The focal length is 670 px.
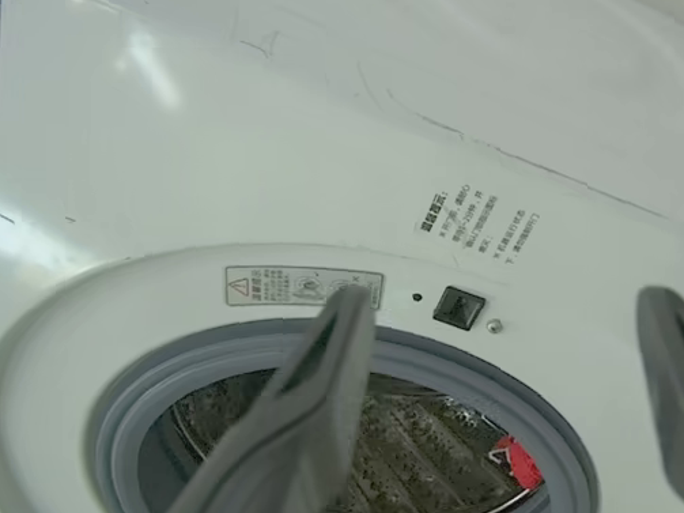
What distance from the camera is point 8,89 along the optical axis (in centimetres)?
30.5

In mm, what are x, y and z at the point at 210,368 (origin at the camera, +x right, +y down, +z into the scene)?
(-72, 63, 403)

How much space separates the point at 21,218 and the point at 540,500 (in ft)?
1.36

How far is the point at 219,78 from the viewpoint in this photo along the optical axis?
28.1cm

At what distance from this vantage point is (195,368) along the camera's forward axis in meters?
0.41

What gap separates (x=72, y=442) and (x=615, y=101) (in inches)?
15.98

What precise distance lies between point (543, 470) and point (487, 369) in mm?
93

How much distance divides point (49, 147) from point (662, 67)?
432mm

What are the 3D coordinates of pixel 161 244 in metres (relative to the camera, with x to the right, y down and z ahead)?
(-0.081, -0.006, 0.336)

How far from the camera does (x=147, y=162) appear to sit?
311 mm

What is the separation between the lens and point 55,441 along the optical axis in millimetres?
477

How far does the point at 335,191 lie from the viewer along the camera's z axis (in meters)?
0.30

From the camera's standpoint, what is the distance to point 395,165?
28.6 cm

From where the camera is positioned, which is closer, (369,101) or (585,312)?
(369,101)

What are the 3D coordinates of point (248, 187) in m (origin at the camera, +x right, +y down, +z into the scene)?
(-0.039, -0.030, 0.307)

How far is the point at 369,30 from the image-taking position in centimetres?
32.9

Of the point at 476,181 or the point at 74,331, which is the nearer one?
the point at 476,181

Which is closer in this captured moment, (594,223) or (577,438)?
(594,223)

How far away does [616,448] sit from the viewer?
0.39m

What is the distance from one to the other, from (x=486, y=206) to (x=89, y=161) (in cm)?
17.1

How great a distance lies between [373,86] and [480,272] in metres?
0.10

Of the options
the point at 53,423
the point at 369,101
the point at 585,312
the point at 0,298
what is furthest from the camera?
the point at 53,423

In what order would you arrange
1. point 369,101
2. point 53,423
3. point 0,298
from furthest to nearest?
point 53,423 → point 0,298 → point 369,101
